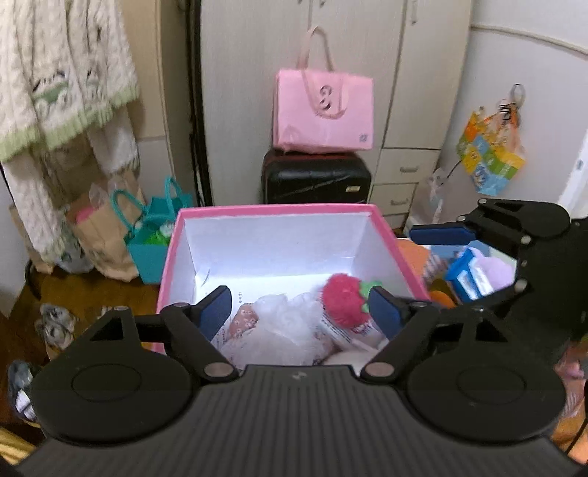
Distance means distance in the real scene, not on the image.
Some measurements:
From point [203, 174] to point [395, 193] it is 890mm.
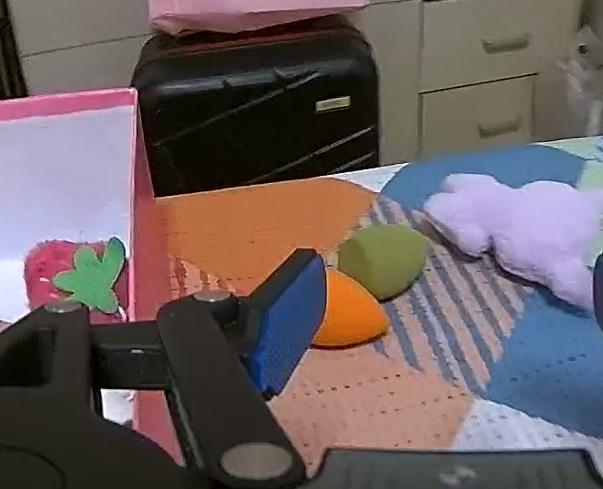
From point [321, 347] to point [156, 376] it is 261mm.
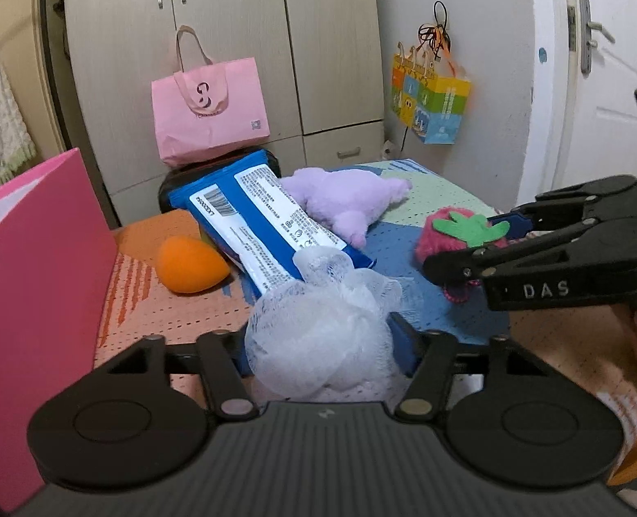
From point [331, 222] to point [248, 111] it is 694mm.
